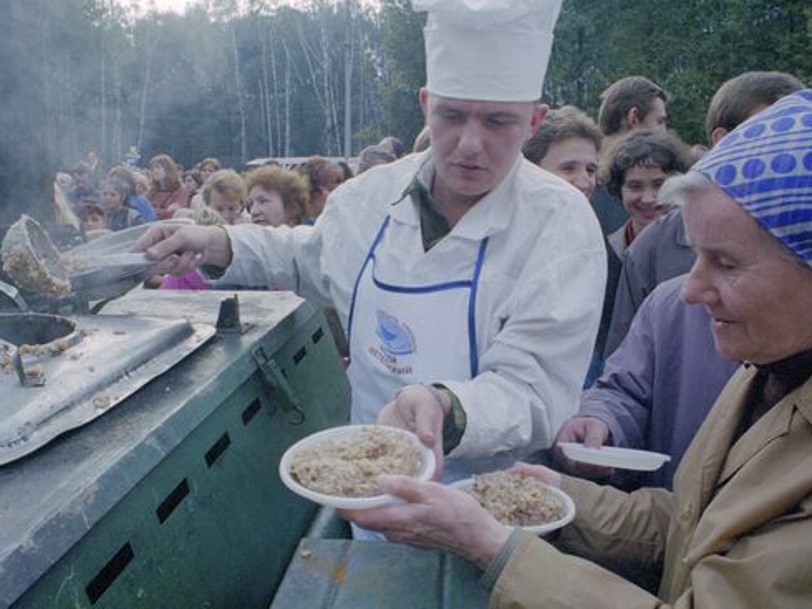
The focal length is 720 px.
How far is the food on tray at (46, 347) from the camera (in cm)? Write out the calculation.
Edges: (21, 352), (71, 343)
Physical span ≈ 14.0 cm
Apparent span = sqrt((71 - 21)^2 + (352 - 343)^2) = 51 px
Depth = focal length * physical span / apparent span = 720 * 14.0 / 51 = 197.6 cm
